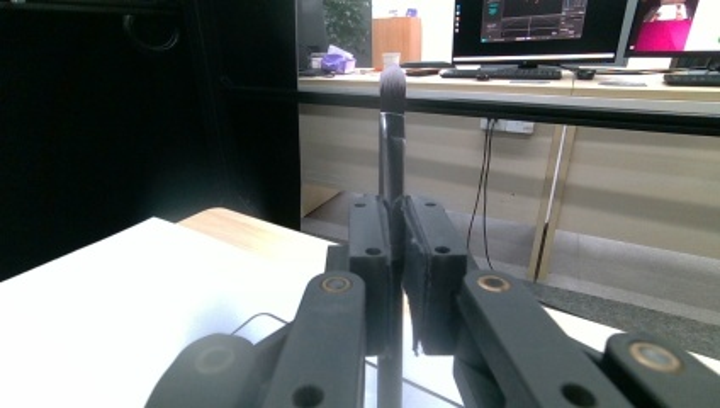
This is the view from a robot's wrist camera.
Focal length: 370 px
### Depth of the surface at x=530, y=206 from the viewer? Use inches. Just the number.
52.9

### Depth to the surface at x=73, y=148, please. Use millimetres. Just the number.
1116

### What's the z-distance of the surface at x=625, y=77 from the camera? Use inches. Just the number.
48.9

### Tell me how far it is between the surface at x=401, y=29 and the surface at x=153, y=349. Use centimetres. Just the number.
350.7

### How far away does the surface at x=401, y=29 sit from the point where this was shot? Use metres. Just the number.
3.329

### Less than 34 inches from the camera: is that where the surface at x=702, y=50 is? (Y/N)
N

